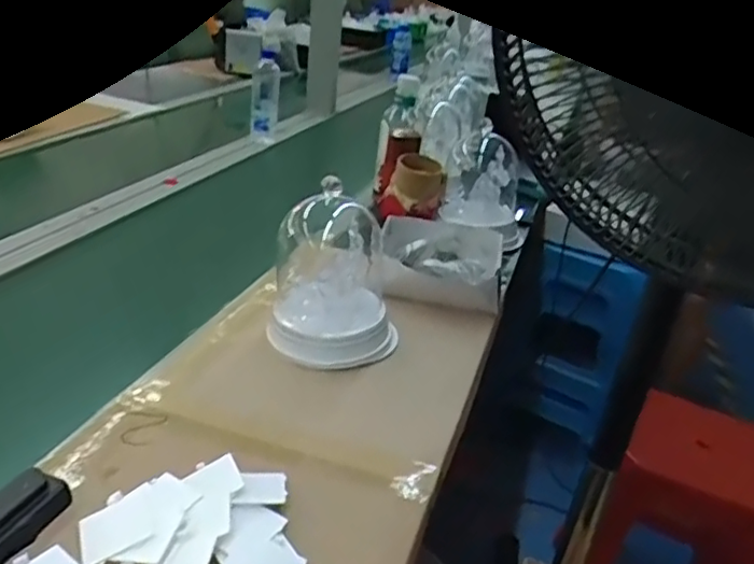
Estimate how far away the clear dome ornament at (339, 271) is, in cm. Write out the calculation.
Opposite edges: (331, 174), (331, 369)
Real size ≈ 23.9 cm
Apparent size = 369 - 174 = 195 px
Focal length ≈ 680 px
Depth = focal length · real size / apparent size = 680 · 23.9 / 195 = 83.3 cm
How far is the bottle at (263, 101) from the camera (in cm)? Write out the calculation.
Opposite edges: (268, 49), (262, 143)
Real size ≈ 23.0 cm
Apparent size = √((268 - 262)² + (143 - 49)²) = 94 px
Depth = focal length · real size / apparent size = 680 · 23.0 / 94 = 166.4 cm
